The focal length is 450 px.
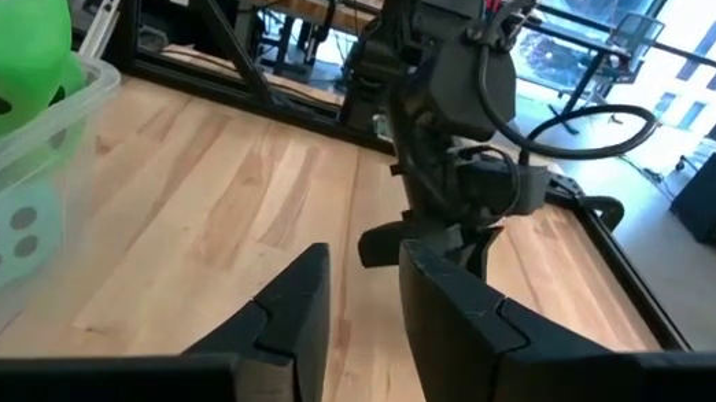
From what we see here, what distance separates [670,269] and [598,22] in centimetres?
284.8

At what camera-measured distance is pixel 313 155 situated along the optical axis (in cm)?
60.8

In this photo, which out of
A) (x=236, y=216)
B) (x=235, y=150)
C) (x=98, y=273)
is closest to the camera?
(x=98, y=273)

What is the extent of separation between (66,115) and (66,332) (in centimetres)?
14.8

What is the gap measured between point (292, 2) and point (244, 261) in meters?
1.347

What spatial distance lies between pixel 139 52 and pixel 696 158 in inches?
189.89

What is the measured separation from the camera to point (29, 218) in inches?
11.33

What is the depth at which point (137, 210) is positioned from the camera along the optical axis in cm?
40.8

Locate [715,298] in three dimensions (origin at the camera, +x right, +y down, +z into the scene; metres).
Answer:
(1.929, 0.525, 2.535)

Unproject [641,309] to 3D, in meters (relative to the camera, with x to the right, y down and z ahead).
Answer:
(0.326, 0.125, 0.535)

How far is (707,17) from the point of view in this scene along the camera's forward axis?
428.6cm

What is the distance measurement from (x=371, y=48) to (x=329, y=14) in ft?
3.388

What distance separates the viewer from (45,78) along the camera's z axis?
0.181 meters

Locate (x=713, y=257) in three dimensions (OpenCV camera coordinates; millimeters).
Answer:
(2281, 359, 3000)

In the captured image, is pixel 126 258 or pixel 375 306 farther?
pixel 375 306

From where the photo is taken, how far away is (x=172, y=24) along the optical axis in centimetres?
161.9

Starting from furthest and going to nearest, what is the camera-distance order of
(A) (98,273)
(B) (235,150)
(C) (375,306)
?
(B) (235,150)
(C) (375,306)
(A) (98,273)

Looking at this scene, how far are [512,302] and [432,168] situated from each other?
0.292 meters

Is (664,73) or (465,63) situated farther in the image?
(664,73)

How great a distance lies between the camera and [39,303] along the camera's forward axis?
0.300 meters

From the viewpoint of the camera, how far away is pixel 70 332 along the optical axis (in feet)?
0.955

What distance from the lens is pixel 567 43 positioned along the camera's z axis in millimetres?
4511

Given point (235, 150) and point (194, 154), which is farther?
point (235, 150)
